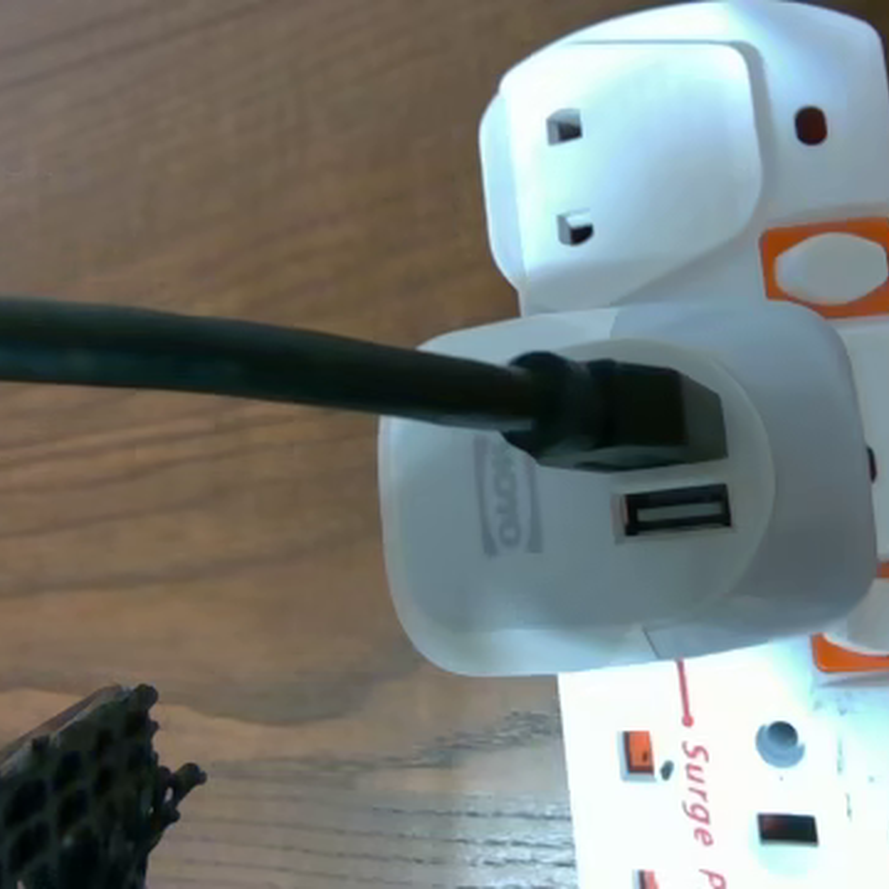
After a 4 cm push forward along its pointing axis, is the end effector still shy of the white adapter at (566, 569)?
No
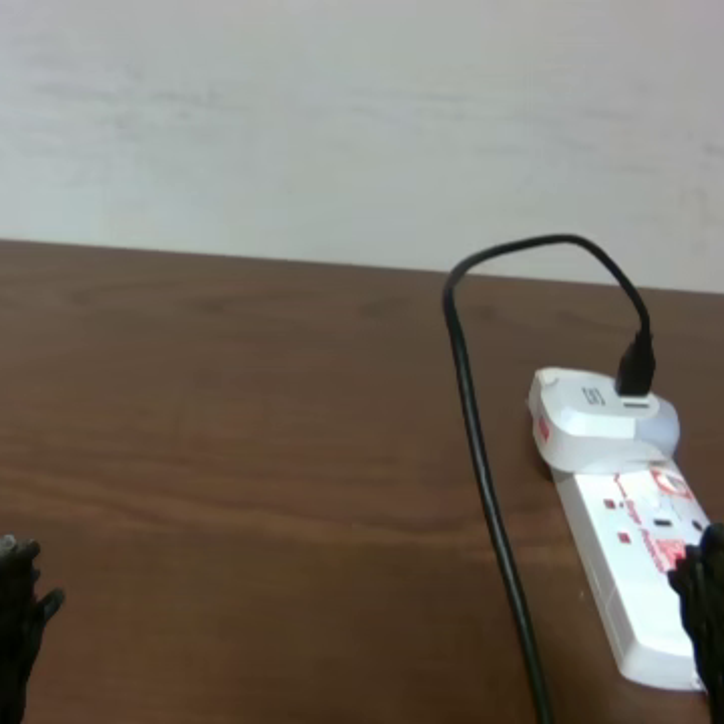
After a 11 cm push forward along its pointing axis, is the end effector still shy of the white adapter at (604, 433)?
Yes
